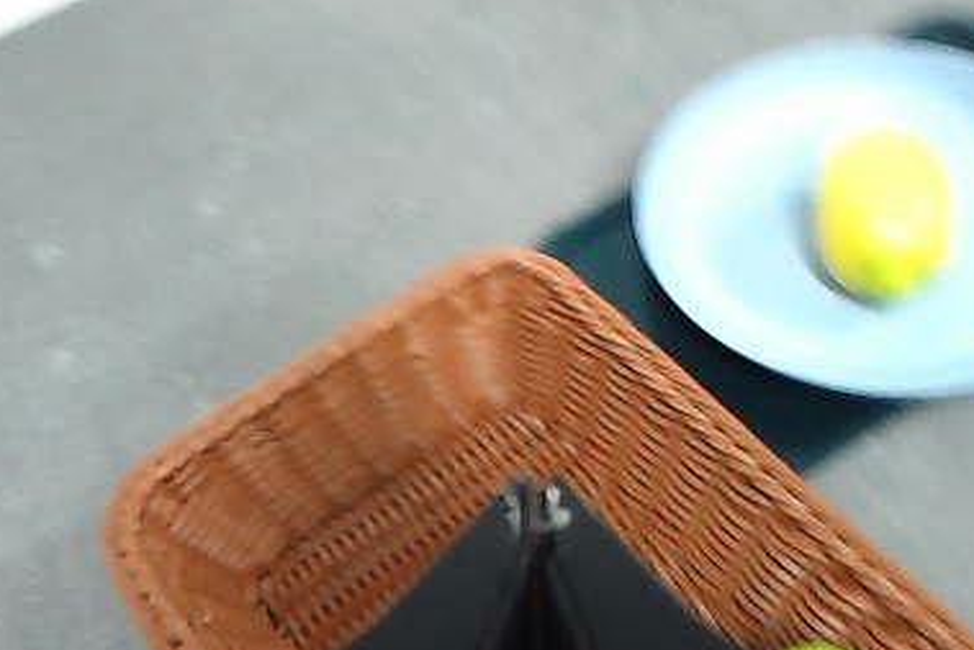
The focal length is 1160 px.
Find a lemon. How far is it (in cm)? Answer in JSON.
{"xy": [885, 188], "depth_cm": 46.6}
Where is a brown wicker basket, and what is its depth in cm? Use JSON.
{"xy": [268, 530], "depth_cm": 44.7}
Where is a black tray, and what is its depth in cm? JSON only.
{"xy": [805, 420], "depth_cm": 46.5}
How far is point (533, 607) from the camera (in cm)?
11.2
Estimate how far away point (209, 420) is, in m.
0.43
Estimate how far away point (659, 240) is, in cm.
51.1
